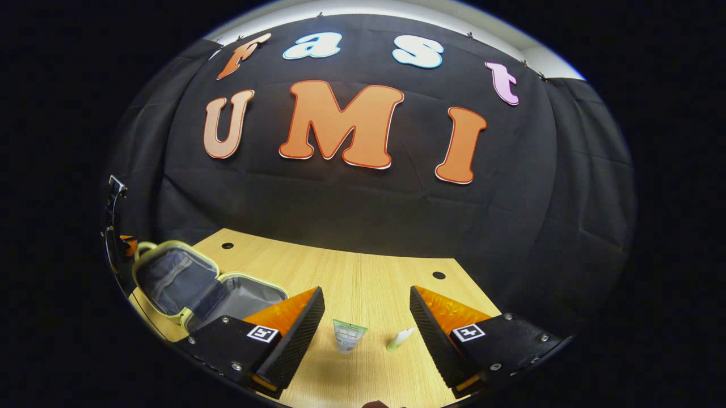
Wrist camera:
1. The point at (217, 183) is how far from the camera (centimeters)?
56.7
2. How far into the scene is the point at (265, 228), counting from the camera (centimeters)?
66.1
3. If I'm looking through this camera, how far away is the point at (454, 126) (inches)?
19.6
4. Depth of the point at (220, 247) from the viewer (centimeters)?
54.2
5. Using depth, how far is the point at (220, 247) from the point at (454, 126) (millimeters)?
996
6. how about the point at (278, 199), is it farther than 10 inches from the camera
yep
